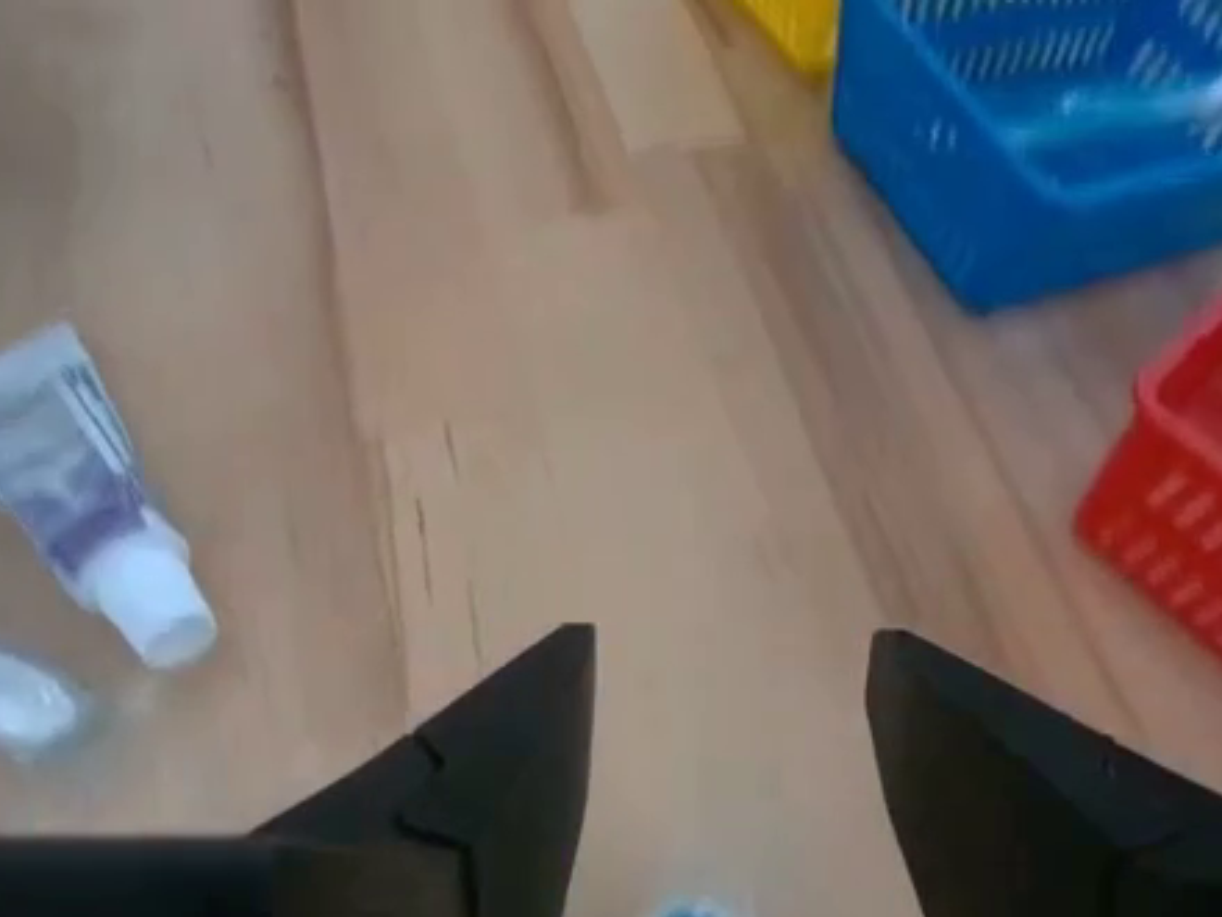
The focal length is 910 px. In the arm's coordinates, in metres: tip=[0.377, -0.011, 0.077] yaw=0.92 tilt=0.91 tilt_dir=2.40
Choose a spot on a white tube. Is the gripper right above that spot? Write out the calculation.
White tube: pixel (26, 420)
Spot straight below the gripper: (666, 822)
Error right in the image ~ -0.146 m
Error up in the image ~ 0.080 m
Image right, in the arm's axes = (cos(yaw), sin(yaw)) = (cos(0.92), sin(0.92)) = (0.606, 0.796)
Image up, in the arm's axes = (-sin(yaw), cos(yaw)) = (-0.796, 0.606)
Move = error right * image right + error up * image up = -0.146 * (0.606, 0.796) + 0.080 * (-0.796, 0.606) = (-0.152, -0.068) m
Target = tip + move = (0.377, -0.011) + (-0.152, -0.068) = (0.225, -0.079) m
Length of the move = sqrt((-0.152)**2 + (-0.068)**2) = 0.167 m
Lined up (within 0.02 m)? 0.167 >= 0.02, so no
